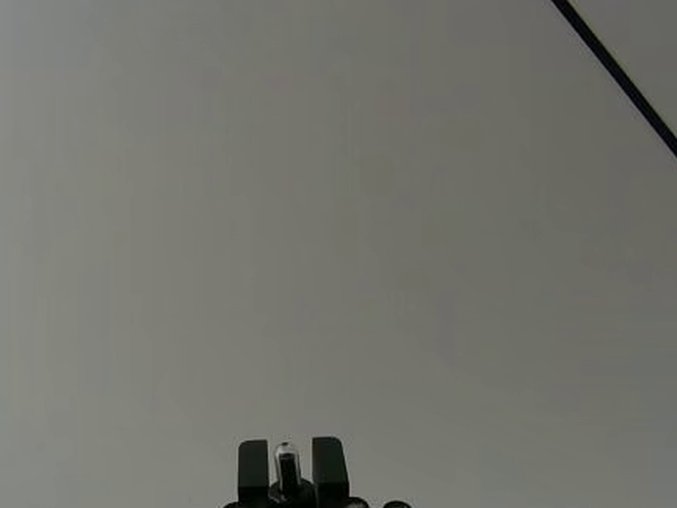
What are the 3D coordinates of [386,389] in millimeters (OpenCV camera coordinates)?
(26, 76, 347)

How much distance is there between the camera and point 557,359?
0.315 m

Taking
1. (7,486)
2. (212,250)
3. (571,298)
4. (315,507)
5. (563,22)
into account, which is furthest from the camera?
(7,486)

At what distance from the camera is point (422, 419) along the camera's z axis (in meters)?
0.352

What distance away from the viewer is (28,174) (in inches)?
12.88

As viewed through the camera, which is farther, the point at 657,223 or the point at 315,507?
the point at 657,223

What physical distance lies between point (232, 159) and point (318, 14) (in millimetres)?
79

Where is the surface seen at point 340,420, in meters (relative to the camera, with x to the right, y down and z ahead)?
(0.001, 0.099, 0.365)

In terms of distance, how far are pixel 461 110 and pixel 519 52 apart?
0.031 meters

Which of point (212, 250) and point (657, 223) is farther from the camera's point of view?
point (212, 250)

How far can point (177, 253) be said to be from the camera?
1.089ft

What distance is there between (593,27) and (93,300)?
29.3 cm

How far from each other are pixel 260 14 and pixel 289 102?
0.128 feet

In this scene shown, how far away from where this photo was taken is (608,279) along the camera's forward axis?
29.0cm

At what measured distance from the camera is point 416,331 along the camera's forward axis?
0.324 metres

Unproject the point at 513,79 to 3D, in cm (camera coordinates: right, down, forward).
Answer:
(6.9, -7.0, 25.8)

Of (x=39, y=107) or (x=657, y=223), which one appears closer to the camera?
(x=657, y=223)

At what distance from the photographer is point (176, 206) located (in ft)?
1.043

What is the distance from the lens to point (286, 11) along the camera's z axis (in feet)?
0.859

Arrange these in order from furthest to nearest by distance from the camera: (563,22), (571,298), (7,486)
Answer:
(7,486) → (571,298) → (563,22)

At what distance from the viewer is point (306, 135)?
286 mm

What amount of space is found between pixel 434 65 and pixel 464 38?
0.015 meters

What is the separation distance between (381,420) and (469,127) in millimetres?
176
